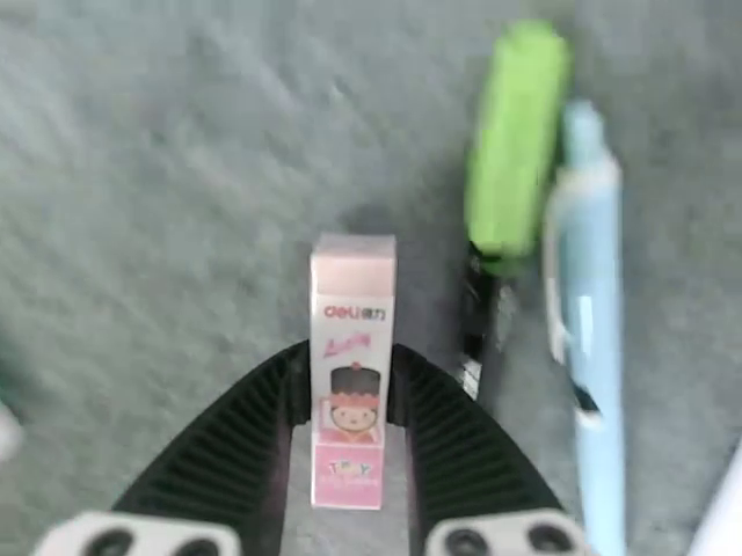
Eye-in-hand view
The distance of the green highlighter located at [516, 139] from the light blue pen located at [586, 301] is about 0.04 m.
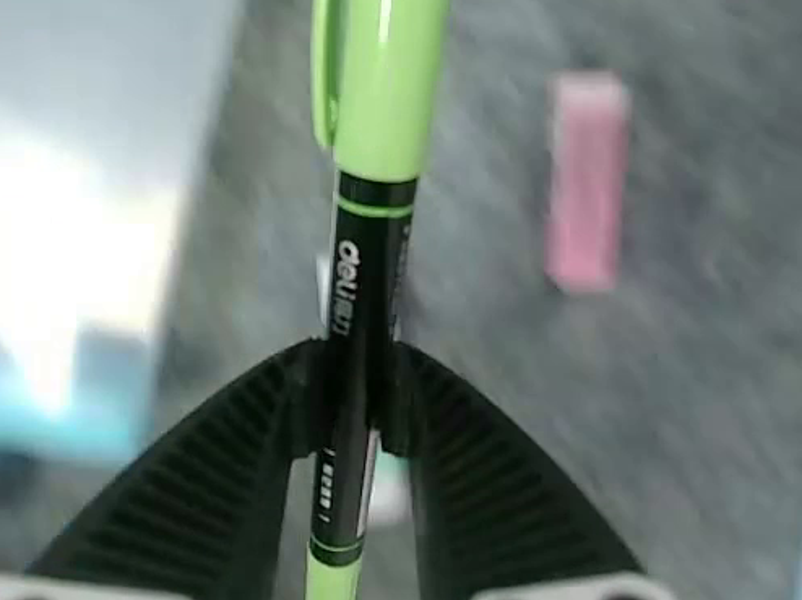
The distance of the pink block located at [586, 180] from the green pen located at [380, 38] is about 0.13 m.
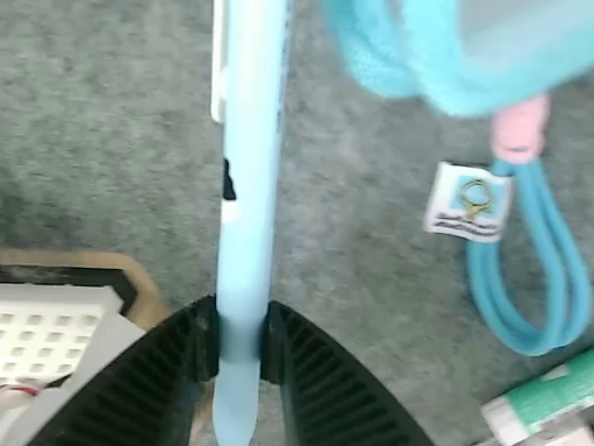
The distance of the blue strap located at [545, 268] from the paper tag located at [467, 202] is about 0.05 m.
